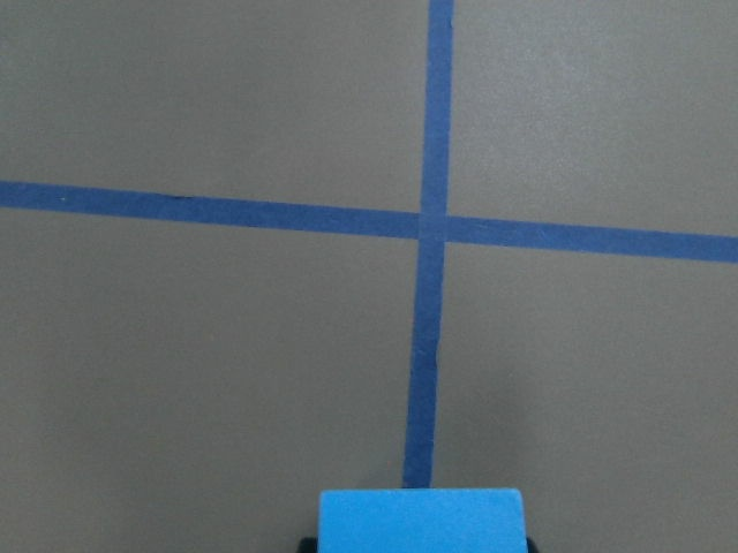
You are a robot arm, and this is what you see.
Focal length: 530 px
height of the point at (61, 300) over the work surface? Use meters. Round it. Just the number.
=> 0.00
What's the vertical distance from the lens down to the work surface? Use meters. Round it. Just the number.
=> 0.19
